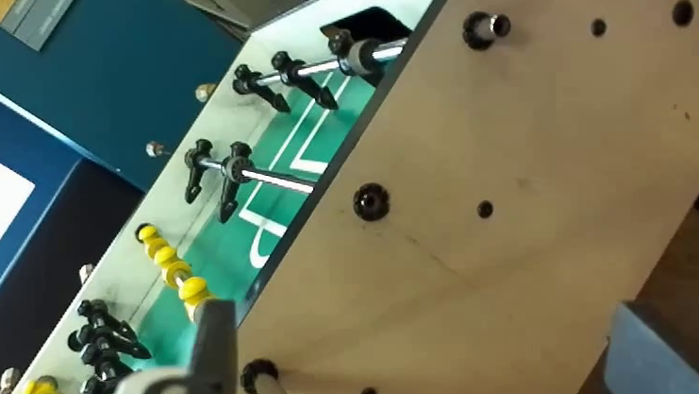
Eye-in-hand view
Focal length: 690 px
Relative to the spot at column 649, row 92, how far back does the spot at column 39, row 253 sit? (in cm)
163.3 cm
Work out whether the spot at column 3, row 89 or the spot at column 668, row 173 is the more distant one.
The spot at column 3, row 89
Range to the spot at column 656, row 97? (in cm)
57.7 cm
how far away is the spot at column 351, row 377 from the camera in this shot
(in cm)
50.4 cm
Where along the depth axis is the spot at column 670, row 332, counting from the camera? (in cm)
14.4 cm
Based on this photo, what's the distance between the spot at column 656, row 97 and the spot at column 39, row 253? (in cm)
208.2 cm
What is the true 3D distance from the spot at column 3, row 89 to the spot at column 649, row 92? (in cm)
168.9 cm
